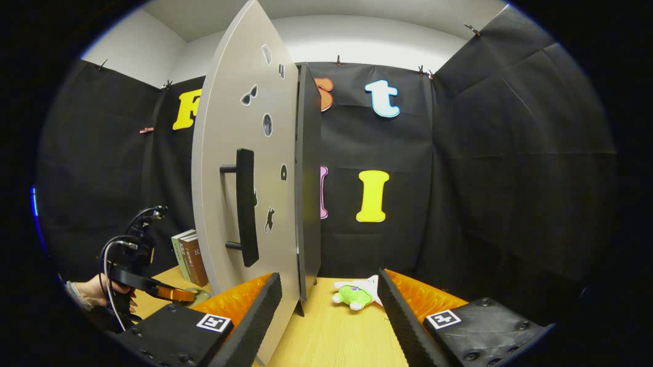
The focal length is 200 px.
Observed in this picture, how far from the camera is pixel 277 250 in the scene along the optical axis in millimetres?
346

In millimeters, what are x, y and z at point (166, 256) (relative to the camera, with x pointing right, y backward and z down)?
(-1090, -921, 559)

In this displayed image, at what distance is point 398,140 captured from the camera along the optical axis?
3.111 ft

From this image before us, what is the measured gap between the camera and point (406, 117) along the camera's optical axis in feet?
3.10

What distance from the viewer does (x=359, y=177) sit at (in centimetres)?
95.8

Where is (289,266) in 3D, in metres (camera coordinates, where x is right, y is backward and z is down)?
(-0.086, -0.418, 0.220)

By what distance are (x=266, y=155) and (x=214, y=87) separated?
162mm

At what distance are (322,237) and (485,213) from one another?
765 millimetres

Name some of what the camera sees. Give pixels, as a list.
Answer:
- flat grey door (239, 144)

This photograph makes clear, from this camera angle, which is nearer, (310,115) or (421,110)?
(310,115)

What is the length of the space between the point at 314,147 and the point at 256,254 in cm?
49.4

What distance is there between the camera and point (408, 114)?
944 mm

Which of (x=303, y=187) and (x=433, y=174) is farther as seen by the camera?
(x=433, y=174)

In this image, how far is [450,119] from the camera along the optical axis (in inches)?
30.81

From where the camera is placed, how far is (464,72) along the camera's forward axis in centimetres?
59.6

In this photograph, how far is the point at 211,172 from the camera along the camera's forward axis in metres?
0.16

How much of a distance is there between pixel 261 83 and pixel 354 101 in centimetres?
79.9

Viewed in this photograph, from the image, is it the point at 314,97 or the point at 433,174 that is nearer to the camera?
the point at 314,97
